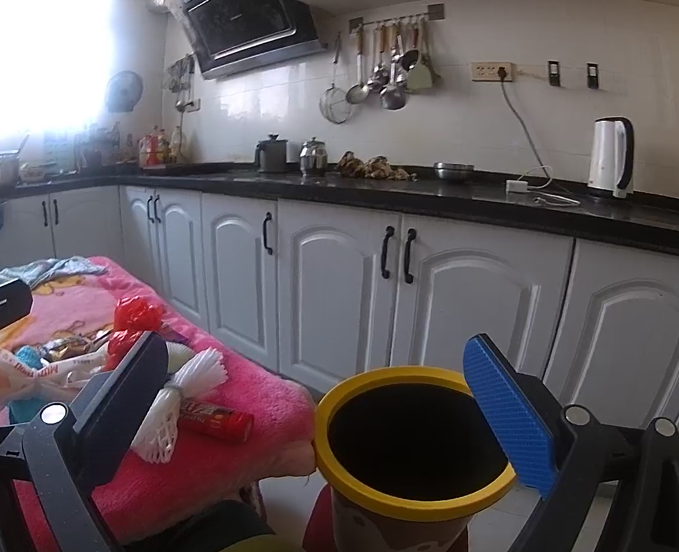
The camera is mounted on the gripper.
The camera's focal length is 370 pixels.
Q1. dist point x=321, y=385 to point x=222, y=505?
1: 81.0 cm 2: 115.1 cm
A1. 1

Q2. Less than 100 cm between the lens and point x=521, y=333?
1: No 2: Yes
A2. 2

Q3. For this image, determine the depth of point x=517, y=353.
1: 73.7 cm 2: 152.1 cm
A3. 1

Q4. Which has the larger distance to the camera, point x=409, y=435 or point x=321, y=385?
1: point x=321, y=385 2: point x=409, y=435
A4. 1

